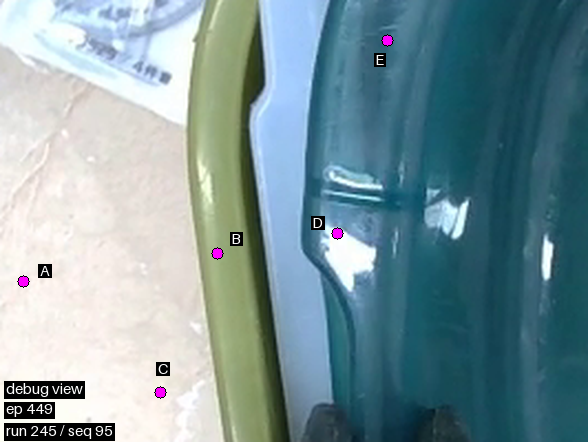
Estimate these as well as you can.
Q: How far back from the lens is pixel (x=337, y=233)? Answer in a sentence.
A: Pixel (x=337, y=233) is at a depth of 0.134 m.
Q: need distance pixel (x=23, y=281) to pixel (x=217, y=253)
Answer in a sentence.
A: In the real scene, pixel (x=23, y=281) and pixel (x=217, y=253) are separated by 0.197 m, point to point.
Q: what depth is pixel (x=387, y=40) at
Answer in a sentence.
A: From the lens, pixel (x=387, y=40) is about 0.134 m away.
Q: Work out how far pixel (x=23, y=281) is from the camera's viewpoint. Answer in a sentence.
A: The distance from the camera to pixel (x=23, y=281) is 0.321 m.
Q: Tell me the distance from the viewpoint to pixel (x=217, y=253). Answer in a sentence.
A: The distance between the lens and pixel (x=217, y=253) is 0.142 m.
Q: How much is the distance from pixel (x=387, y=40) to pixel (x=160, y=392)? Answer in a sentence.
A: distance from pixel (x=387, y=40) to pixel (x=160, y=392) is roughly 0.216 m
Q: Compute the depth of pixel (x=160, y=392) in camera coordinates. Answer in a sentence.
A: Pixel (x=160, y=392) lies at roughly 0.320 m from the camera.
